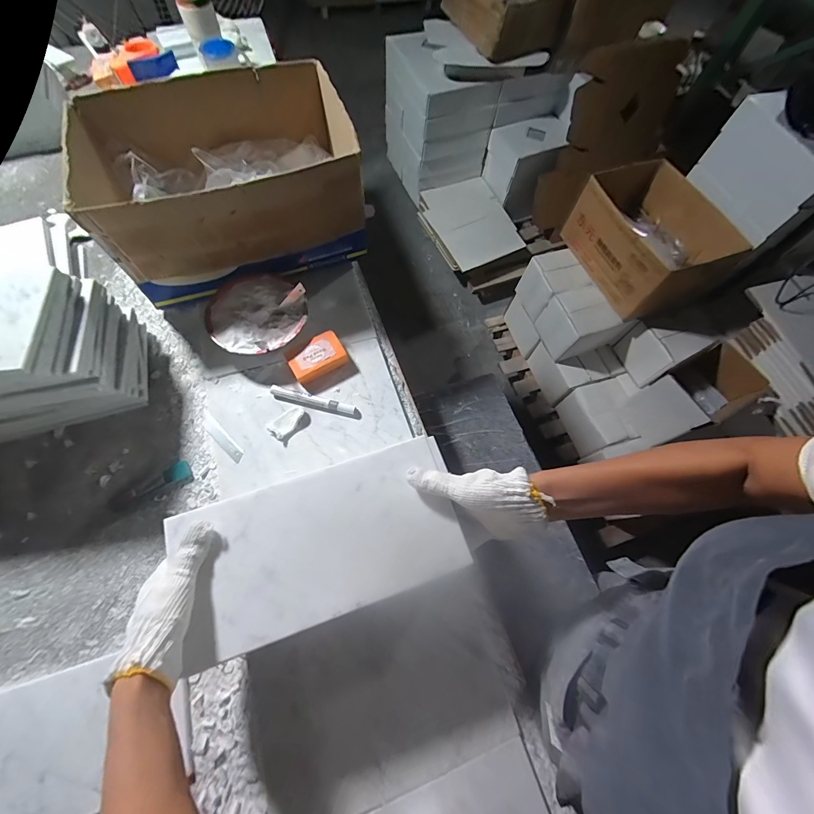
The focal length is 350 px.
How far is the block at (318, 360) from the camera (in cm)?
59.4
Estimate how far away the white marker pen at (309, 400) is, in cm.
57.5
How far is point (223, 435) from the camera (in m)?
0.557
